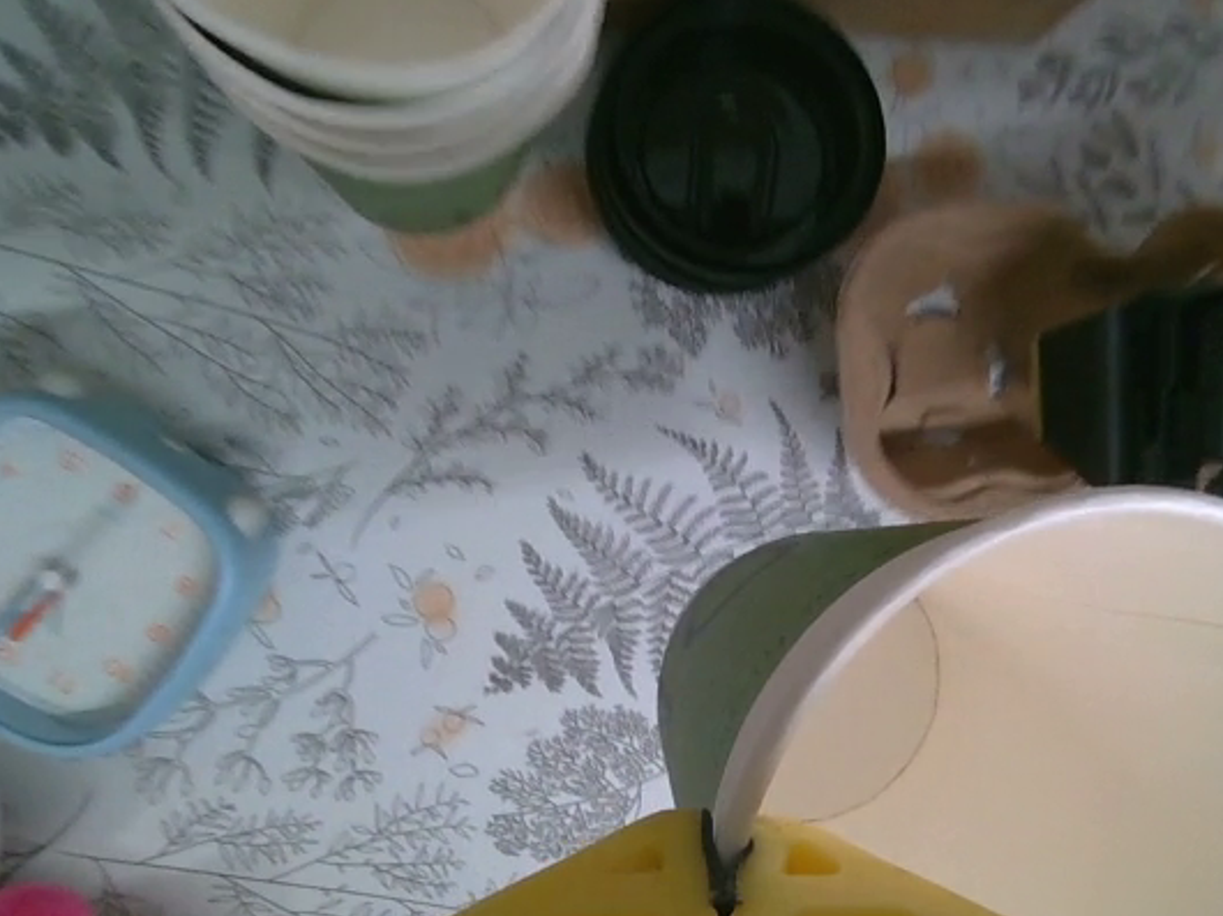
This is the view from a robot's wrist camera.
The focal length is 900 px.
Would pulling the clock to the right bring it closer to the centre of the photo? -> Yes
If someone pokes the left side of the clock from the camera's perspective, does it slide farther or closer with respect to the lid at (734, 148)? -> Closer
